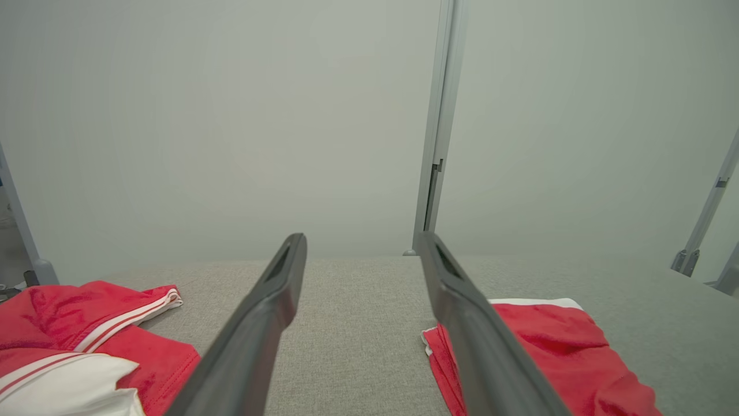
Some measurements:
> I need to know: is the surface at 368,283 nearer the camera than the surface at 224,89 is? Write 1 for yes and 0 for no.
1
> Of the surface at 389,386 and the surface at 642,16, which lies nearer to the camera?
The surface at 389,386
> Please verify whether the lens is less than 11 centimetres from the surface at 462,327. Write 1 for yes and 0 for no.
1
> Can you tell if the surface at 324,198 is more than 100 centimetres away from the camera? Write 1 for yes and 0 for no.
0
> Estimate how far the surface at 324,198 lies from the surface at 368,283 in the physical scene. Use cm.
35.5 centimetres
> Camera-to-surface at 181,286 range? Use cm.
38.9 centimetres
